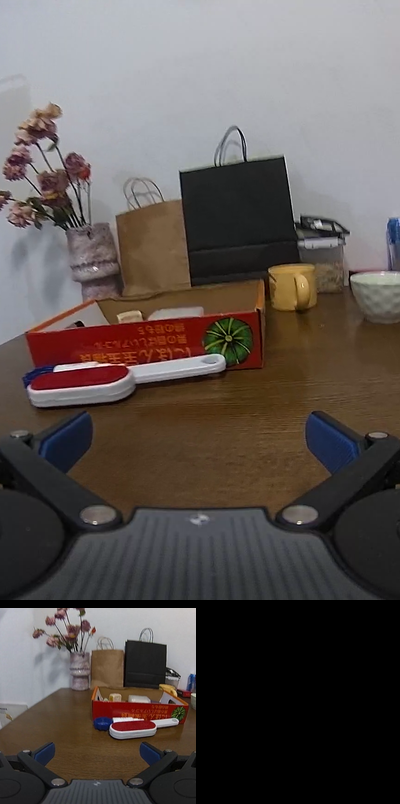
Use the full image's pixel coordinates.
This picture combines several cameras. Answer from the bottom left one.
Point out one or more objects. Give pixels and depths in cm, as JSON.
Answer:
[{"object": "white block", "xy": [138, 698], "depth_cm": 53.3}, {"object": "beige block", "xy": [115, 696], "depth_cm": 56.7}, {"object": "brown bag", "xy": [107, 667], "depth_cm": 81.4}, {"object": "blue cap", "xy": [102, 723], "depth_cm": 36.5}, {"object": "red cardboard box", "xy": [139, 711], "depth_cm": 39.4}, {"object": "flower vase", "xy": [80, 671], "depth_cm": 78.5}]

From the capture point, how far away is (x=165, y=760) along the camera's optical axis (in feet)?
0.256

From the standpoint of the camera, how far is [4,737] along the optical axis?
306mm

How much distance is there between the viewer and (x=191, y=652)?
0.750 m

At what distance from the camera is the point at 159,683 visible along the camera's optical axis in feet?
2.478

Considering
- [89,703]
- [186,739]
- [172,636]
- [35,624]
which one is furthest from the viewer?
[35,624]

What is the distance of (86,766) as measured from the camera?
24.1 cm

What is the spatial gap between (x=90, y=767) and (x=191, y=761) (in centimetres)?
20.3

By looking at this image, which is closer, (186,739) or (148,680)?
(186,739)

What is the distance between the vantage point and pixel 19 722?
0.404 metres

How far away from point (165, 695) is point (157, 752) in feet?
1.787

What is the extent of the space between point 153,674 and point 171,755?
0.756 m

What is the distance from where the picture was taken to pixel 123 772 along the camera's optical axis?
0.732ft

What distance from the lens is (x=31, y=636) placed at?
84.8 centimetres

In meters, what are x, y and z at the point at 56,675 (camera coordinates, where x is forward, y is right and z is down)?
(0.935, -0.305, -0.228)

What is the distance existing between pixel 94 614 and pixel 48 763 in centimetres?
91.0

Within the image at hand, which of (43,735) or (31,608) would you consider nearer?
(43,735)

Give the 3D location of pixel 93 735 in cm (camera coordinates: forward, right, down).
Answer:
(34.8, -1.1, 7.8)
